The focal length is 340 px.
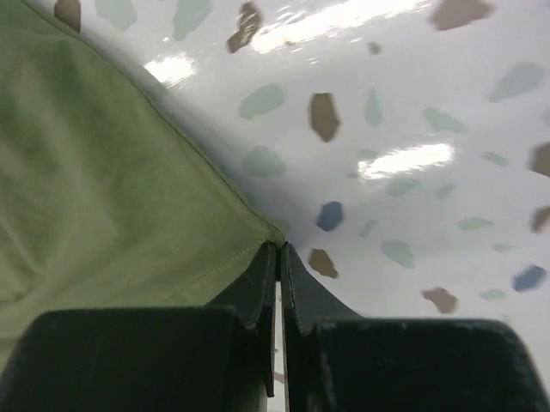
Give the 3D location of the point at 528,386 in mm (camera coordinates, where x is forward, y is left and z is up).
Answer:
(29, -22, -15)

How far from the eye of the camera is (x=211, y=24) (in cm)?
13.4

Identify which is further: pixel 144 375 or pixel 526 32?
pixel 526 32

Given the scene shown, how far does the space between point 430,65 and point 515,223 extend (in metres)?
0.081

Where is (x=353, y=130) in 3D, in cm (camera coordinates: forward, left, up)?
(14.4, -3.1, 3.4)

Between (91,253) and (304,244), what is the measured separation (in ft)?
0.350

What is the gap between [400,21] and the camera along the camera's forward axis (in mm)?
127

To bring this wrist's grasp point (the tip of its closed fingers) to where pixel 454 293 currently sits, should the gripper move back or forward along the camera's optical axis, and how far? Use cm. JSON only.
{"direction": "forward", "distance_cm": 1.9}

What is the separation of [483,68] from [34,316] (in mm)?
255

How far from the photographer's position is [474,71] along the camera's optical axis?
0.428 feet

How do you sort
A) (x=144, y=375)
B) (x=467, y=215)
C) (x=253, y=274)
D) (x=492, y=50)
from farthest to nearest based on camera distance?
(x=467, y=215), (x=492, y=50), (x=253, y=274), (x=144, y=375)

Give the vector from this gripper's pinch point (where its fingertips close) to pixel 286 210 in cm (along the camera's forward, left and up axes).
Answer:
(1.1, -0.4, 1.8)

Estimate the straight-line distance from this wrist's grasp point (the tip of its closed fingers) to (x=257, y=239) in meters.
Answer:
0.017

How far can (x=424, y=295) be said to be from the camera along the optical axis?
0.170 m

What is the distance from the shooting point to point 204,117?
0.487 feet

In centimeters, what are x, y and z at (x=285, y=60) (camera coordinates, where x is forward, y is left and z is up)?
(13.6, -0.2, 6.1)

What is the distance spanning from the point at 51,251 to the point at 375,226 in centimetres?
16.4

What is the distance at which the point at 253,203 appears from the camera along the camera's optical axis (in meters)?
0.161

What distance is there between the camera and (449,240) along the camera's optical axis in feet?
0.518

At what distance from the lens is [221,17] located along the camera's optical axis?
0.436 ft

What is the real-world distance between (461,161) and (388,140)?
1.29 inches

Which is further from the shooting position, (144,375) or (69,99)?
(69,99)

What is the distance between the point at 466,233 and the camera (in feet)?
0.510

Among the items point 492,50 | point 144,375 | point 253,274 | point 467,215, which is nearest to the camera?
point 144,375

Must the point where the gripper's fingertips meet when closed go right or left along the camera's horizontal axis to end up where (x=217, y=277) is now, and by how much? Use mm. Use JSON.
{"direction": "left", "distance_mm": 30}

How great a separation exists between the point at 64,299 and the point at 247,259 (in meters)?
0.107
